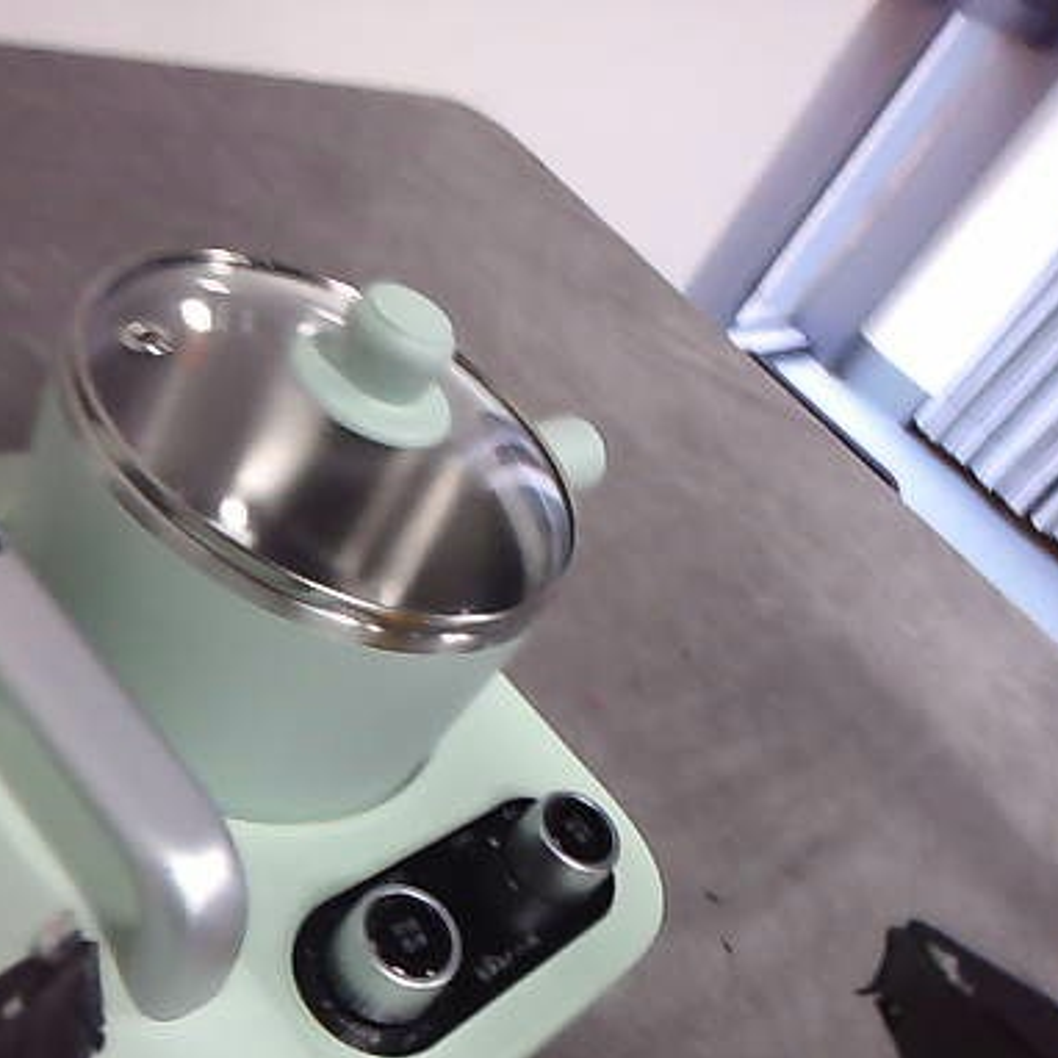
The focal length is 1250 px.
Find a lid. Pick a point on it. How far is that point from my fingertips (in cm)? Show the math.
Where the fingertips would meet: at (504, 968), depth ≈ 12.3 cm
Lid: at (286, 422), depth ≈ 33.7 cm
Ahead = object depth − fingertip depth = 33.7 − 12.3 = 21.4 cm
Right of the fingertips ≈ -5.7 cm
Down from the fingertips ≈ -9.5 cm
Total distance = √(ahead² + right² + down²) = √(21.4² + (-5.7)² + (-9.5)²) = 24.1 cm
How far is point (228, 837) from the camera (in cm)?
27.0
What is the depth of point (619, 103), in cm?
127.4
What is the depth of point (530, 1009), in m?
0.368
